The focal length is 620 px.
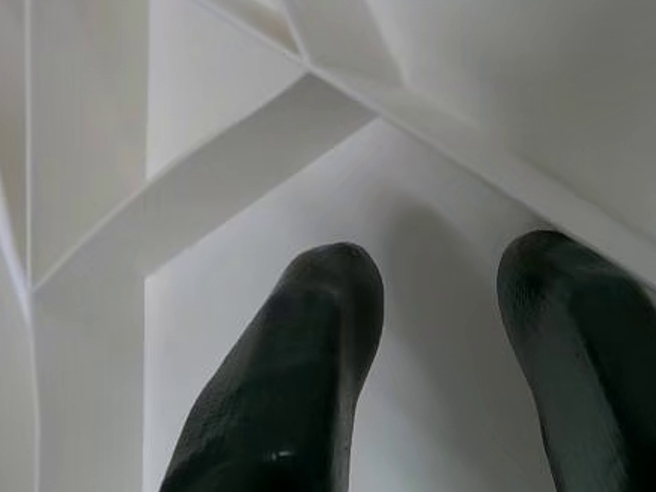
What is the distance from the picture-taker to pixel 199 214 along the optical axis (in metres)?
0.14

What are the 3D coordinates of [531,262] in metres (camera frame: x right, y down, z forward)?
(0.029, 0.002, 0.085)

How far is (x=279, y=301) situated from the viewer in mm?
77

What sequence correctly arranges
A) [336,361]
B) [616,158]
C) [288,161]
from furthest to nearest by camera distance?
[288,161] → [616,158] → [336,361]

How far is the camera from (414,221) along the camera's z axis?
11.7cm

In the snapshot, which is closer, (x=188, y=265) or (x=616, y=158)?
(x=616, y=158)

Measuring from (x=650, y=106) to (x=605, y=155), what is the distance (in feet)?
0.03

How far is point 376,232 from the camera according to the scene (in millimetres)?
121

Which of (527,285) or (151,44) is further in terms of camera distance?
(151,44)

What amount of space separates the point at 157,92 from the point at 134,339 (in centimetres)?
6.0

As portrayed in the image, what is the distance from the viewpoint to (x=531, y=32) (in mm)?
100

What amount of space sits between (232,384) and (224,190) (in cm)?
7.3

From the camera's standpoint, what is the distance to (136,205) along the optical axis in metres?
0.14

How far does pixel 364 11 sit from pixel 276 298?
0.212 feet

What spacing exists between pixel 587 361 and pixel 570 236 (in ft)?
0.11

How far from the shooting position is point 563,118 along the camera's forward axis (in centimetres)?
9.8

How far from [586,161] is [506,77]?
20mm

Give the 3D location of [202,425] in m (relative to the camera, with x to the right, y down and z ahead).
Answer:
(-0.013, 0.018, 0.065)

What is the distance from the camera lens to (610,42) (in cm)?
9.3

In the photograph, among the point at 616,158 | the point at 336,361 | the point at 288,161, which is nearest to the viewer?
the point at 336,361

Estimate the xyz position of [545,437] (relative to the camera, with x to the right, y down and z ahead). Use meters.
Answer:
(0.030, 0.026, 0.082)

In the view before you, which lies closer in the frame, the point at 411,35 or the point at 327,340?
the point at 327,340

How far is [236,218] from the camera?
0.14 meters
